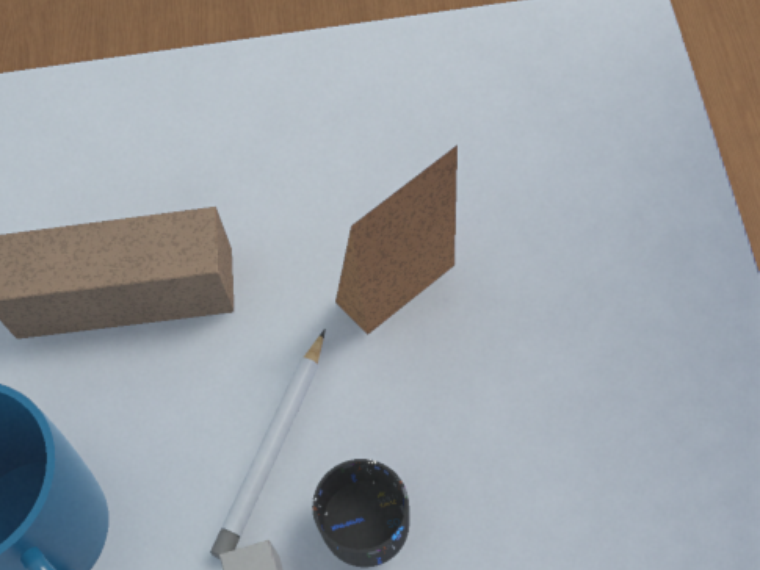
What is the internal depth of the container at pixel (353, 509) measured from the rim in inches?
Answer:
1.2 inches
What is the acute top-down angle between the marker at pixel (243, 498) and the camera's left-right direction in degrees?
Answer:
69 degrees
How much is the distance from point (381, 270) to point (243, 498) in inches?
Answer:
5.9 inches
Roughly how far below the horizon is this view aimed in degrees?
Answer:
60 degrees
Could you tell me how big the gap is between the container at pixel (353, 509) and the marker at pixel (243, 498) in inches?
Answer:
1.4 inches
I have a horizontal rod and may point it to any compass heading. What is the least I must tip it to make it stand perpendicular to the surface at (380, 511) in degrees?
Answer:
90 degrees
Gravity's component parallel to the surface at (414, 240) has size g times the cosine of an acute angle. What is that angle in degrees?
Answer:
0 degrees
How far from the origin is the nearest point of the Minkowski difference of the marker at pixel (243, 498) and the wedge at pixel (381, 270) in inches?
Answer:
0.7 inches
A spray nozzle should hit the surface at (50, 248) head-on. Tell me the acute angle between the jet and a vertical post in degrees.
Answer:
0 degrees
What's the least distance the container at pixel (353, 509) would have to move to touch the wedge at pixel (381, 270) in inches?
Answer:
3.6 inches
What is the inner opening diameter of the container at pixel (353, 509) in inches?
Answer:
1.8 inches
